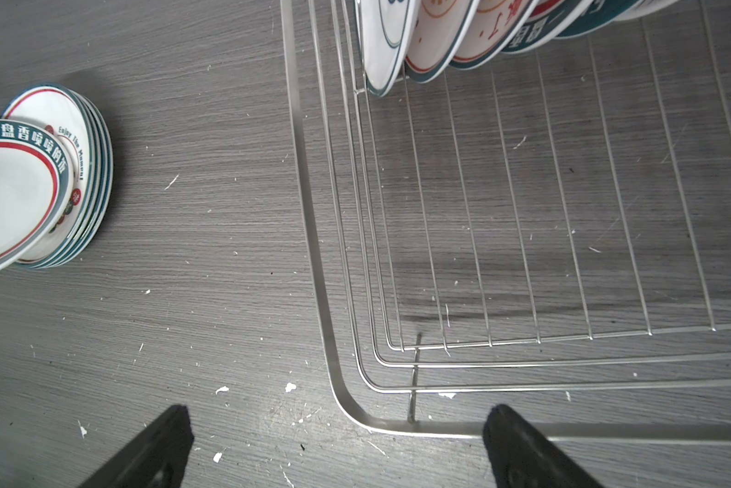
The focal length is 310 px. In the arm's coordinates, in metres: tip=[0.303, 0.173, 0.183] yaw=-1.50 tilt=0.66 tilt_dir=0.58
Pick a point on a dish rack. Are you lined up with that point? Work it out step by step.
Dish rack: at (551, 210)
Where the gripper would land if it went straight down: (411, 329)
Offset right in the image ≈ 0.103 m
Offset up in the image ≈ 0.086 m
Image right, in the arm's axes = (cos(yaw), sin(yaw)) = (cos(-1.50), sin(-1.50)) = (0.071, -0.997)
Image up, in the arm's axes = (-sin(yaw), cos(yaw)) = (0.997, 0.071)
Move = offset right × image right + offset up × image up = 0.103 × (0.071, -0.997) + 0.086 × (0.997, 0.071) = (0.093, -0.097) m
New position = tip + move = (0.303, 0.173) + (0.093, -0.097) = (0.396, 0.076) m
Length of the move = √(0.093² + (-0.097)²) = 0.134 m
Lined up (within 0.02 m)? 0.134 ≥ 0.02, so no
